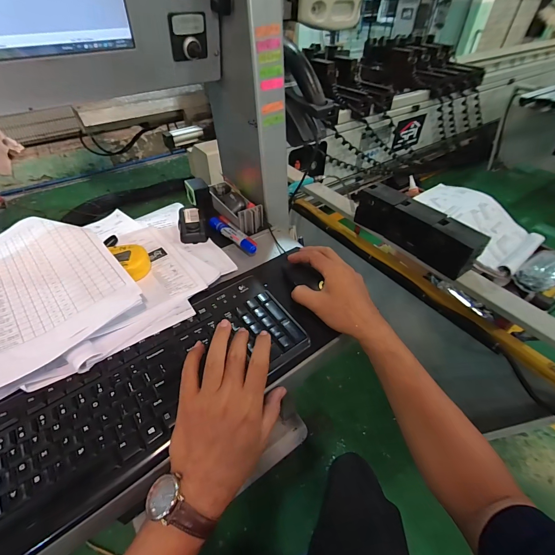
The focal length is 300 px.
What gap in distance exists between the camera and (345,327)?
38.8cm

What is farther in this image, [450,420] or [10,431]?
[450,420]

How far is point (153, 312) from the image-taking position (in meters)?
0.411

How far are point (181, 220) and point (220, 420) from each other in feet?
1.288

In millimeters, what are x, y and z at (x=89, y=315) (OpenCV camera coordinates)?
(-236, 47, 376)

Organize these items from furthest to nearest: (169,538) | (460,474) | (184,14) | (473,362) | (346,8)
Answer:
(346,8), (473,362), (184,14), (460,474), (169,538)

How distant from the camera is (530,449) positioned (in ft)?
3.988

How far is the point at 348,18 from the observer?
1463mm

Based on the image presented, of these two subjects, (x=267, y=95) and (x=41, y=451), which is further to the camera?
(x=267, y=95)

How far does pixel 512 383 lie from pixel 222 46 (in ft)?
3.874

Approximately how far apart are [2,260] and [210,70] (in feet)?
1.494

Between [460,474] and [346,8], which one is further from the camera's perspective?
[346,8]

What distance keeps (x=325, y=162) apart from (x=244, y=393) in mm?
2193

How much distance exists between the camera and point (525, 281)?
926mm

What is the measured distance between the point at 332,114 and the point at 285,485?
2.086 m

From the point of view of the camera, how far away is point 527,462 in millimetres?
1203

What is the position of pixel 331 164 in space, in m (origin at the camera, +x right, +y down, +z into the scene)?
(0.406, -0.846, 2.256)

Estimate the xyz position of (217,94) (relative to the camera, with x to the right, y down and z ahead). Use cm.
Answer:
(-11.7, -35.6, 58.3)

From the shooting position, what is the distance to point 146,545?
26.3cm

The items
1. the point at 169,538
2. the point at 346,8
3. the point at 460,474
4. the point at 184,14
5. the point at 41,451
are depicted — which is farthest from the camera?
the point at 346,8

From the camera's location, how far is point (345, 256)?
1.451m

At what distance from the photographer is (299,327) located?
1.340 feet

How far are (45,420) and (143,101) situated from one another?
2278 mm
